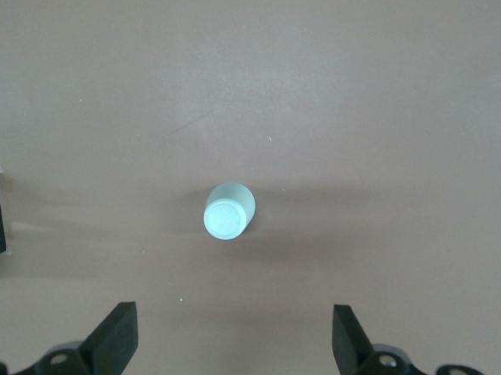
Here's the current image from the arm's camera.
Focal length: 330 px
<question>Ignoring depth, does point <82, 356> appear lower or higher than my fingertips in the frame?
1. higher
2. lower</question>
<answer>2</answer>
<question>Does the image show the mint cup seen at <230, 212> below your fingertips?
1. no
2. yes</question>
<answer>1</answer>
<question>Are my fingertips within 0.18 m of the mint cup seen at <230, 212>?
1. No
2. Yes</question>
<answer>1</answer>
